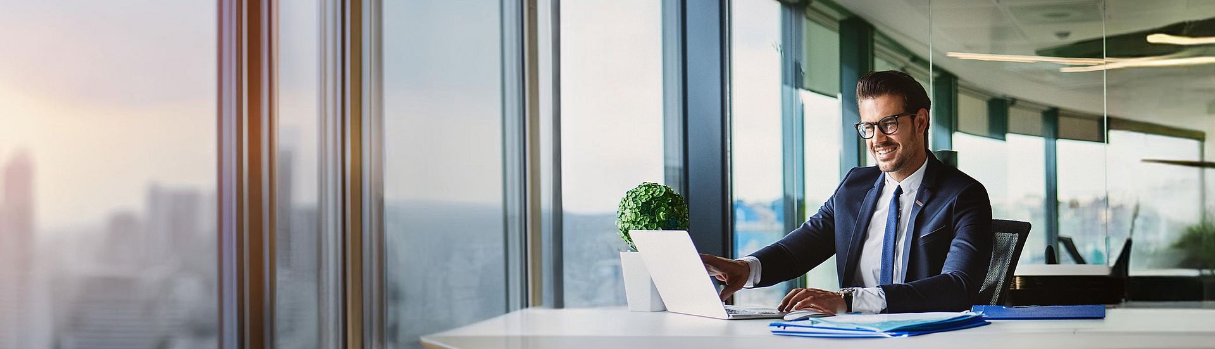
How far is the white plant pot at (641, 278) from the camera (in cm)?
218.4
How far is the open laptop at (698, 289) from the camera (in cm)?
194.0
